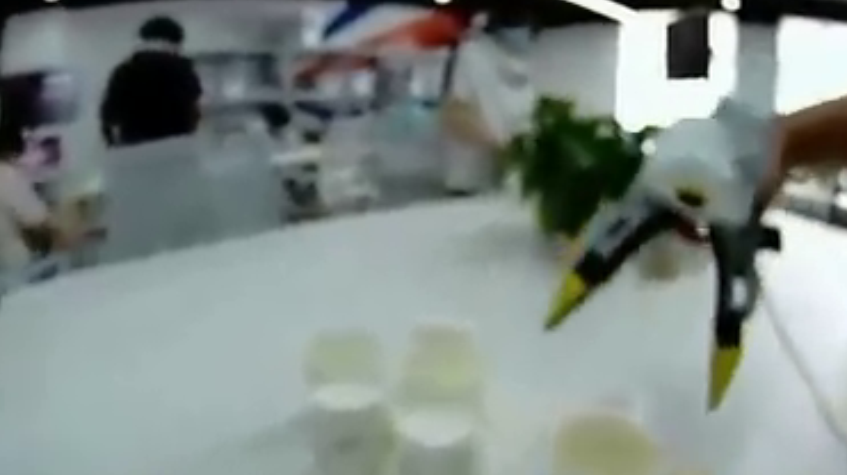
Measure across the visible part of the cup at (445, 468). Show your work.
Real span ≈ 5.4 cm
Edge pixels: (396, 468), (478, 468)
Apparent span = 478 − 396 = 82 px
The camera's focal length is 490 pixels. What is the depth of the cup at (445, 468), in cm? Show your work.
Depth = focal length × real span / apparent span = 490 × 5.4 / 82 = 32.3 cm
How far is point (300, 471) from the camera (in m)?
0.378
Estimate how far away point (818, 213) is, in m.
2.342
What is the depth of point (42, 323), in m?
0.626
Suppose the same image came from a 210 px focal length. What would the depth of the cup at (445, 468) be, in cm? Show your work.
Depth = focal length × real span / apparent span = 210 × 5.4 / 82 = 13.8 cm
